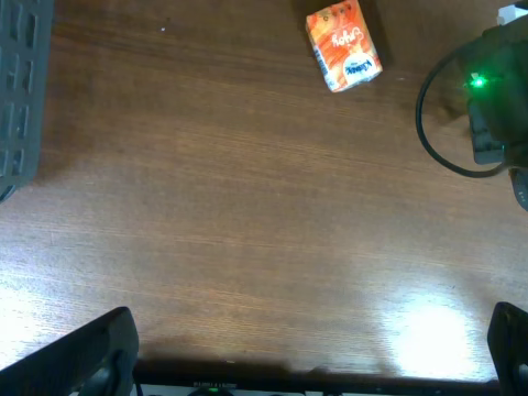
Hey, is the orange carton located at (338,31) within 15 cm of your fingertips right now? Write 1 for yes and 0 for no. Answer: 0
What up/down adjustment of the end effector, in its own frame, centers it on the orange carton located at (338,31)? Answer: 6.6 cm up
